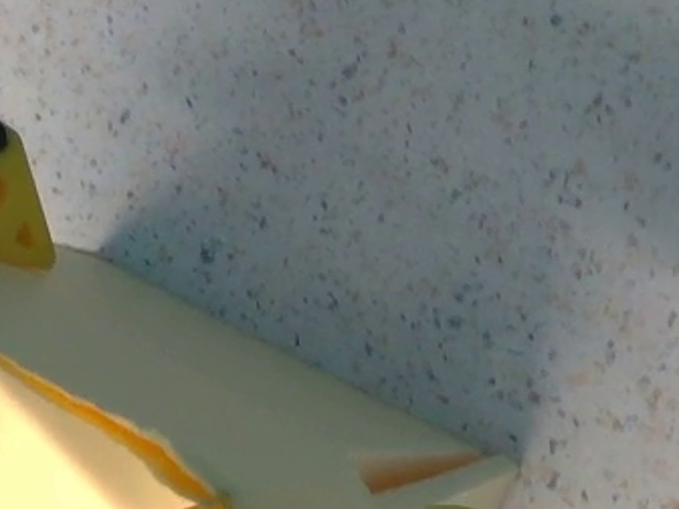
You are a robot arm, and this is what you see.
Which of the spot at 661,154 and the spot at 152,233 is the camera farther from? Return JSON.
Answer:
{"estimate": "spot at 152,233"}
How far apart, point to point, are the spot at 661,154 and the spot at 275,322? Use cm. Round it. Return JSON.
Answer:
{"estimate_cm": 12}
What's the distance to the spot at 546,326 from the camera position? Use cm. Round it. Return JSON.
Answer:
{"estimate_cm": 21}
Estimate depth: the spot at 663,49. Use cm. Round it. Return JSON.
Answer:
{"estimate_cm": 21}
